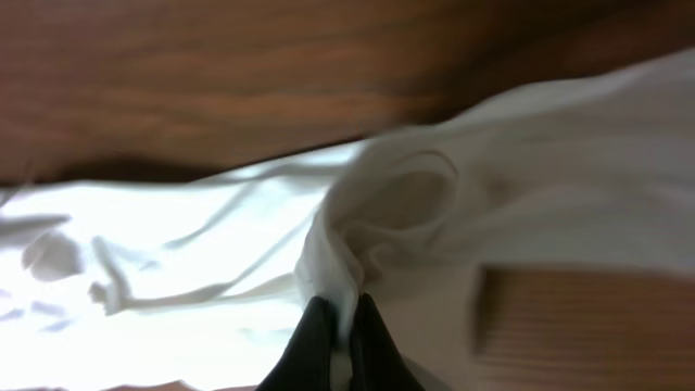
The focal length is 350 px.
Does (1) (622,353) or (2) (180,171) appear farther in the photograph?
(2) (180,171)

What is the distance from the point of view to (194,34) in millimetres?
214

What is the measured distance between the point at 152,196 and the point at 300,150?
101 mm

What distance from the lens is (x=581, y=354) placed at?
0.624 ft

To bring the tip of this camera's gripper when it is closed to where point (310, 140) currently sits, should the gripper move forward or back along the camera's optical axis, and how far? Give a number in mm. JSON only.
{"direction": "forward", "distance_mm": 113}

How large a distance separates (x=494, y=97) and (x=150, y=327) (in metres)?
0.26

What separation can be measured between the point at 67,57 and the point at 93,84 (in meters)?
0.03

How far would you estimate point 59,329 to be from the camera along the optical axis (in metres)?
0.24

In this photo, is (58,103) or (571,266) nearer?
(571,266)

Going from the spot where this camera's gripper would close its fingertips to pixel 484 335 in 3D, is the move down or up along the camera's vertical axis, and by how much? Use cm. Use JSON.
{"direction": "down", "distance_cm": 4.6}

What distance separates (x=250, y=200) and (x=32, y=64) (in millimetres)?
189

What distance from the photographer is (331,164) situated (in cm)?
20.1

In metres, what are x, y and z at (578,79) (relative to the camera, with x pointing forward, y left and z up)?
(0.168, -0.113, 0.055)

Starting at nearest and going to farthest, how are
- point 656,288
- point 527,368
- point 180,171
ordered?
point 656,288 < point 527,368 < point 180,171

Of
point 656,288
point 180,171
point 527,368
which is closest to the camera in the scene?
point 656,288

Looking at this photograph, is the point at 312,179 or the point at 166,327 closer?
the point at 312,179

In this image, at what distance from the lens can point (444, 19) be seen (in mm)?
182

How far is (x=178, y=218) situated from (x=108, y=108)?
0.09 m

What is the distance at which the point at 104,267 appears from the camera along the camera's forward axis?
0.23 m

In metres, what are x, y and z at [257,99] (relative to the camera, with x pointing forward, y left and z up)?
(0.211, 0.052, 0.057)

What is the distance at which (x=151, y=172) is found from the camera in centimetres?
23.5

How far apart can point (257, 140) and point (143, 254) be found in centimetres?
10.8

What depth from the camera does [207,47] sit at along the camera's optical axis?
0.699 feet

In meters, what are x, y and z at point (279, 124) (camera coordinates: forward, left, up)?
(0.210, 0.038, 0.041)

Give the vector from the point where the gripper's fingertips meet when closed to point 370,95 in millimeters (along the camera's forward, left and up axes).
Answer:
(101, -15, 90)

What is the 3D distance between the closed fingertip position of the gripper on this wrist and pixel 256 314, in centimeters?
13.9

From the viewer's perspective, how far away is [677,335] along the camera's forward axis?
0.586 ft
